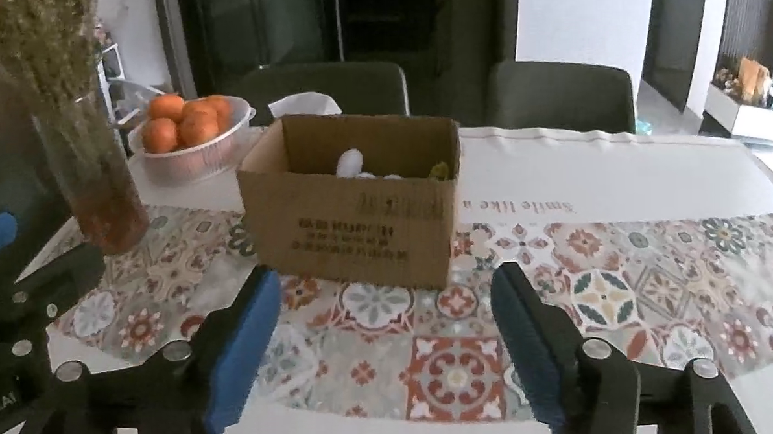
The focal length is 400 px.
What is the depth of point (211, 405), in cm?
6.9
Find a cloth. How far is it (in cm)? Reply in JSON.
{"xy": [455, 368], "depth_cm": 35.8}
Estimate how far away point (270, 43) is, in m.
1.71
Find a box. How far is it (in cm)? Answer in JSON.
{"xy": [351, 225], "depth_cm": 41.1}
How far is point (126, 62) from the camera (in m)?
1.68
